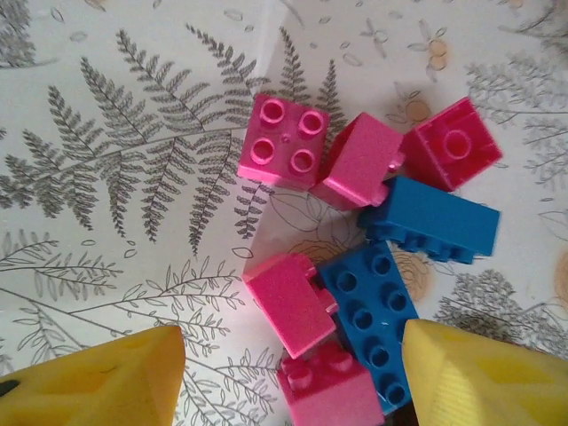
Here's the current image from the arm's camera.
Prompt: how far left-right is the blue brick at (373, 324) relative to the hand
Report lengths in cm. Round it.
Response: Right by 3 centimeters

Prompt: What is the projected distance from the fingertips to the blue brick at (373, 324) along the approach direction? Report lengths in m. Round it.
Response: About 0.03 meters

